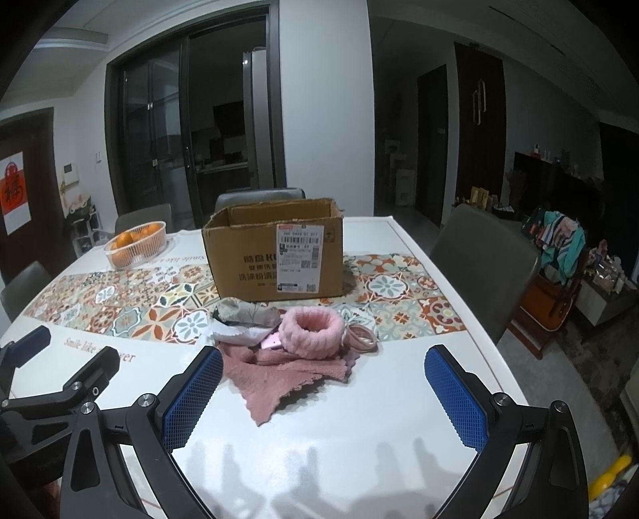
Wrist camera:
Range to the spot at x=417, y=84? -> 261 centimeters
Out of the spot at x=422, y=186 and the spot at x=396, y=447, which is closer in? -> the spot at x=396, y=447
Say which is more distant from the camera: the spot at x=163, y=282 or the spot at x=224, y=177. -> the spot at x=224, y=177
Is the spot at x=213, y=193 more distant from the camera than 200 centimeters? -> yes
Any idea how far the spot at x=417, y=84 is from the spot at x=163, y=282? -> 392 centimeters
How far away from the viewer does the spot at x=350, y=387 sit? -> 28 centimeters
